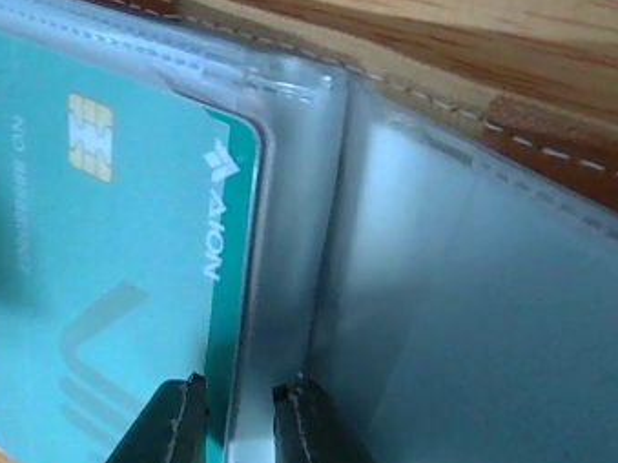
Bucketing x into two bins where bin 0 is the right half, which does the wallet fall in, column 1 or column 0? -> column 0
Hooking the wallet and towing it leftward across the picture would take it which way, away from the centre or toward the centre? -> toward the centre
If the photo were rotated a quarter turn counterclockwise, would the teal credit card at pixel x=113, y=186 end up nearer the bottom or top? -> bottom
